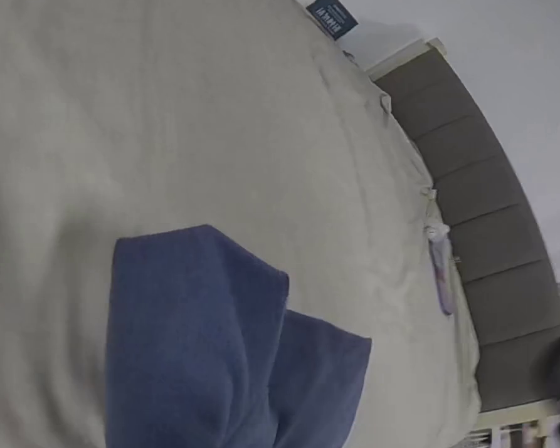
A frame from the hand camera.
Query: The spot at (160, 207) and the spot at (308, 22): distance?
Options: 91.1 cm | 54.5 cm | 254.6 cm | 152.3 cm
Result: 91.1 cm
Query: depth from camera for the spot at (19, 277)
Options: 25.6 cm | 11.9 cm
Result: 11.9 cm
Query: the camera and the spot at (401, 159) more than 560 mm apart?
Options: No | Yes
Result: Yes
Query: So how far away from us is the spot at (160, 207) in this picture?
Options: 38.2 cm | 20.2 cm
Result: 20.2 cm
